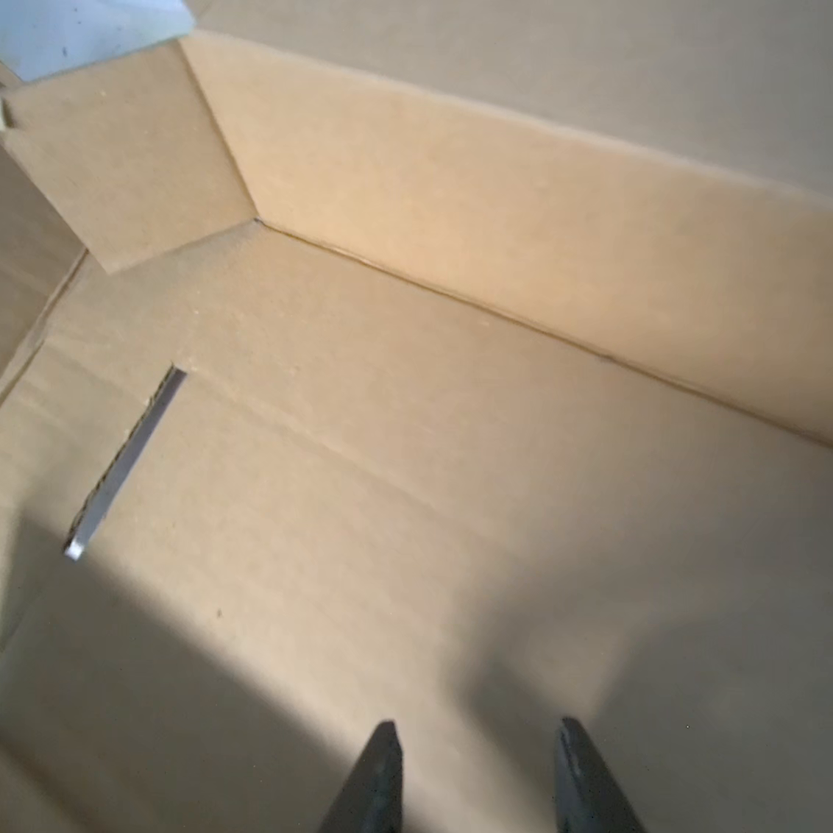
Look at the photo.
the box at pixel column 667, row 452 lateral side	right
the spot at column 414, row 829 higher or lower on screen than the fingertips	lower
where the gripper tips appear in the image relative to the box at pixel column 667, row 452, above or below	below
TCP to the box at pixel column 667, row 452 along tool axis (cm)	4.3
